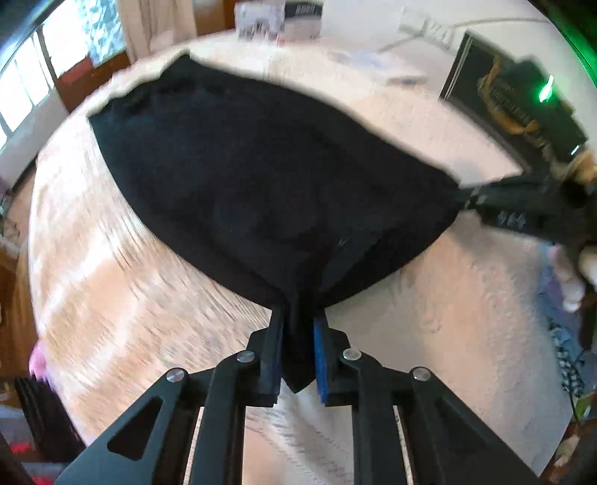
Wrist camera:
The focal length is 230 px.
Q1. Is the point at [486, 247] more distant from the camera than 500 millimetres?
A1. nope

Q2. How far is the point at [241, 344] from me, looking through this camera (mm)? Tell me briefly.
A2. Close to 173 millimetres.

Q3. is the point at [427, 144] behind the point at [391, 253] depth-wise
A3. yep

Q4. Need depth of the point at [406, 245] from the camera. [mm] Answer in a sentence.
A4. The camera is 206 millimetres from the point at [406, 245].

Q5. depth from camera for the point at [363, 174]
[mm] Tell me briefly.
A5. Roughly 230 millimetres.

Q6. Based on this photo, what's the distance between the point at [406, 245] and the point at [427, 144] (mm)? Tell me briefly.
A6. Approximately 204 millimetres.

